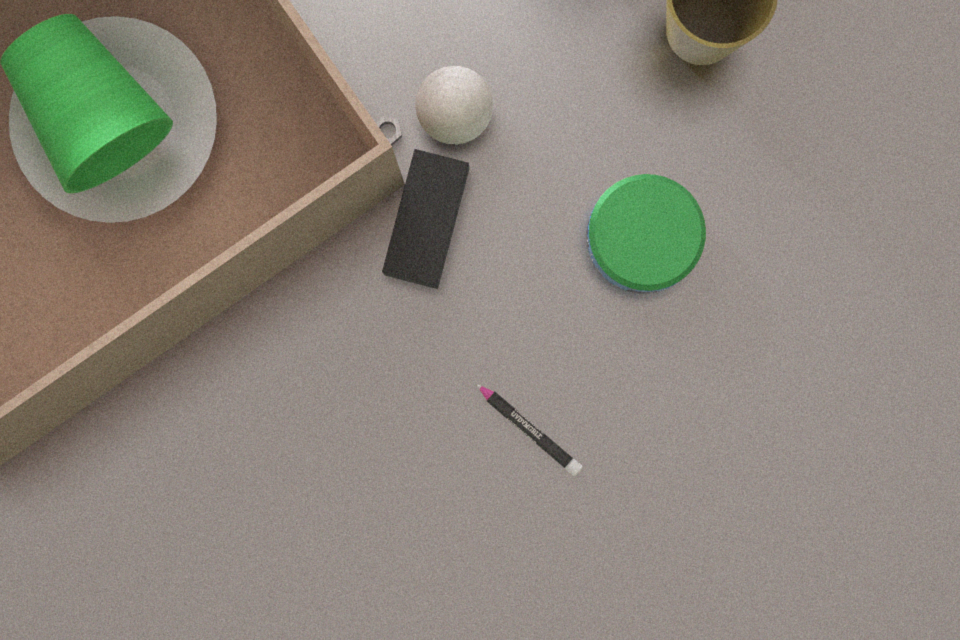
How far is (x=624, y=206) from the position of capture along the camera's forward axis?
46.30 inches

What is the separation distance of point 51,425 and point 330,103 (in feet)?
1.024

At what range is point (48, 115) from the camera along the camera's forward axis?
3.705 feet

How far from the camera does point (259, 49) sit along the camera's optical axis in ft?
3.990

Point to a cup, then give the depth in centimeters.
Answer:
[82, 103], 112.3 centimeters

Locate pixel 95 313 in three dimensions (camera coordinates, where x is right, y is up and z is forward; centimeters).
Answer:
(-28.4, 0.5, 120.5)

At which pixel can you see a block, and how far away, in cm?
(426,218), 117.9 cm

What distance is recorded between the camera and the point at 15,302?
1205 millimetres

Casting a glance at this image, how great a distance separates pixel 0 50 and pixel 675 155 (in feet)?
1.673

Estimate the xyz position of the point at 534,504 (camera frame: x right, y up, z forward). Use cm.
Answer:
(4.0, -13.6, 119.8)

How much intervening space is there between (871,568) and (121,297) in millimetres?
587

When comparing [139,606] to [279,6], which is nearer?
[279,6]

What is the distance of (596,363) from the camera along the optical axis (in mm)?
1204

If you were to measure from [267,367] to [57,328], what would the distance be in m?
0.158

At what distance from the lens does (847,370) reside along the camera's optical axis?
47.38 inches

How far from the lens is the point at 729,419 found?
1201mm

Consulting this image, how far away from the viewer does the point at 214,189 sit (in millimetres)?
1210
